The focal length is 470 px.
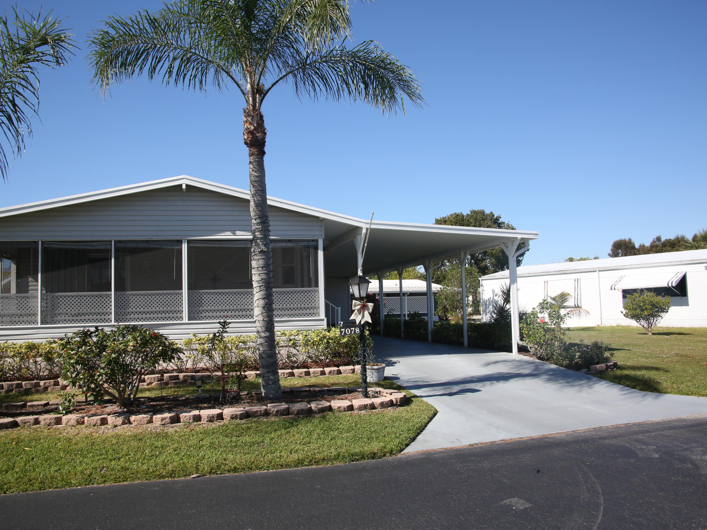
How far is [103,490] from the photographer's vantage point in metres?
4.35

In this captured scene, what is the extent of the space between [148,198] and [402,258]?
1009 cm

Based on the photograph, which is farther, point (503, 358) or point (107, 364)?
point (503, 358)

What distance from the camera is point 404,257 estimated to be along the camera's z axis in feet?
58.9

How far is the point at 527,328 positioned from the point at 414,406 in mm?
6043

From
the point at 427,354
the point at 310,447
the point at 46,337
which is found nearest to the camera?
the point at 310,447

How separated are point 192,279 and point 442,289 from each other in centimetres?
1471

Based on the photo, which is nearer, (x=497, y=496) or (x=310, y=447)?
(x=497, y=496)

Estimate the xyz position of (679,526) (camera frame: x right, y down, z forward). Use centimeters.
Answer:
(247, 199, 362)

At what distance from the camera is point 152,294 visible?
11085 millimetres

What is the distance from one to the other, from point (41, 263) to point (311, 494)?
9.60 meters

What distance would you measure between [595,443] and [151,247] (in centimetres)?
978

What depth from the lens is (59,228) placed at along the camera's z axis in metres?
10.7

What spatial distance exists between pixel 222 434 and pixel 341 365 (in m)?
4.78

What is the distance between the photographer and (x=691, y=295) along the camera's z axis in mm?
19630

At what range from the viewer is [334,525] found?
3.65m

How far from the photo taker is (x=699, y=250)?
21.7 meters

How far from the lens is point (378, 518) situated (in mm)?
3750

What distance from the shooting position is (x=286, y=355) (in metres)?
10.5

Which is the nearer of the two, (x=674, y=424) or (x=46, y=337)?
(x=674, y=424)

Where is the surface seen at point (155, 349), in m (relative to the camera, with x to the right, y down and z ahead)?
(-2.92, 1.24, 6.81)

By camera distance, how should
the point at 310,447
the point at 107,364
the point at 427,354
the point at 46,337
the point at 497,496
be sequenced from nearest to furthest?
the point at 497,496, the point at 310,447, the point at 107,364, the point at 46,337, the point at 427,354

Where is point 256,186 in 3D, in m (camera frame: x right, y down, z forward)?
(-1.49, -1.20, 7.15)
